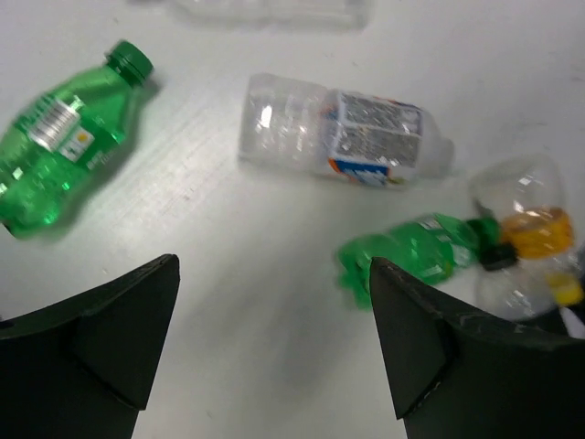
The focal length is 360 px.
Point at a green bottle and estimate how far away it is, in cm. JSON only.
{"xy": [56, 144], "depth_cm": 23.4}
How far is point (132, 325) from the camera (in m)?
0.107
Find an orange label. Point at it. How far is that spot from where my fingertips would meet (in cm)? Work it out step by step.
Where the fingertips would meet: pixel (272, 263), depth ≈ 14.9 cm
Orange label: pixel (539, 232), depth ≈ 31.5 cm
Ahead = object depth - fingertip depth = 31.5 - 14.9 = 16.6 cm
Right of the fingertips ≈ 23.1 cm
Down from the fingertips ≈ -0.8 cm
Straight-line distance = √(ahead² + right² + down²) = √(16.6² + 23.1² + (-0.8)²) = 28.5 cm
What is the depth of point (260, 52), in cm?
31.9
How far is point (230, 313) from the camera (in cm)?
31.4
